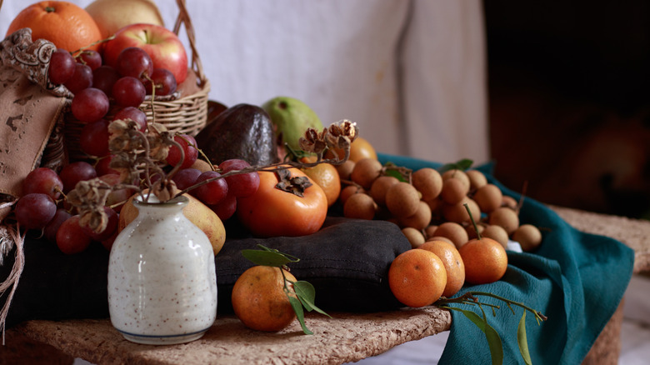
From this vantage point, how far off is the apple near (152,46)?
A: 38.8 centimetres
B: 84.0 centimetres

B

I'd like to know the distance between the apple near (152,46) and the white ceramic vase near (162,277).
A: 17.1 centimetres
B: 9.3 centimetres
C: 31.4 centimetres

C

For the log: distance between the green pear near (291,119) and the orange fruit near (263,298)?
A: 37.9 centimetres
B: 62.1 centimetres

A

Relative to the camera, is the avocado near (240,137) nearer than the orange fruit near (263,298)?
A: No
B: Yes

A

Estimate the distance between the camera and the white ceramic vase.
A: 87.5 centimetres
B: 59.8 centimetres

B

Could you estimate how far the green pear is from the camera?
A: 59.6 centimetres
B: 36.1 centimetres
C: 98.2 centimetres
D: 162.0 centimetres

C

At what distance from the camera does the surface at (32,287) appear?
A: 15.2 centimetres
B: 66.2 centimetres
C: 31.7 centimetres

B

